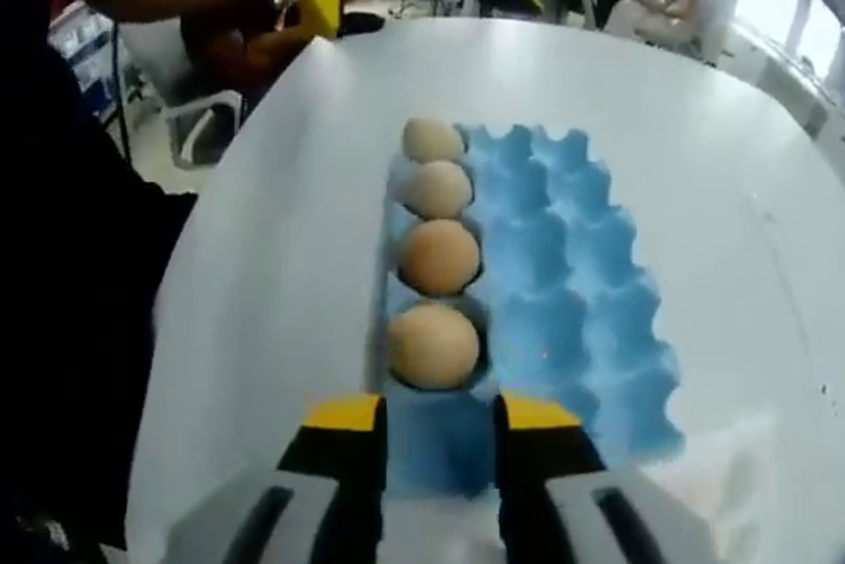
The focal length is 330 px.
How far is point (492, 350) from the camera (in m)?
0.139
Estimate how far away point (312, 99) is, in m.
0.339
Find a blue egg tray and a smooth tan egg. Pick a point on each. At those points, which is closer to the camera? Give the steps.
Blue egg tray: at (559, 301), depth ≈ 15.4 cm
Smooth tan egg: at (438, 191), depth ≈ 17.6 cm
Comparison: 15.4 < 17.6
Answer: blue egg tray
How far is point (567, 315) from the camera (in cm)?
15.1
